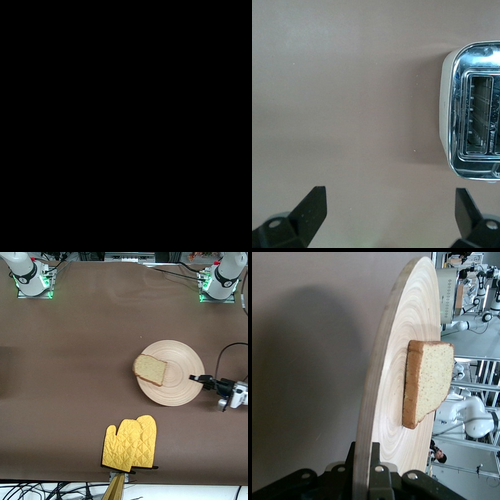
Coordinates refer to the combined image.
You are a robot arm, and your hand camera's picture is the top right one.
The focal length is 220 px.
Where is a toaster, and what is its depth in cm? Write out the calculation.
Position in the image: (491, 117)
Endpoints: (485, 180), (492, 41)
Size in pixels = √((492 − 485)² + (180 − 41)²) = 139 px
Actual size ≈ 24.5 cm
Distance from the camera = focal length × actual size ÷ size in pixels = 220 × 24.5 ÷ 139 = 38.8 cm
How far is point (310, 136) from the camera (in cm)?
59.3
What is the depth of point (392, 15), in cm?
52.6
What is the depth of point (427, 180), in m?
0.604
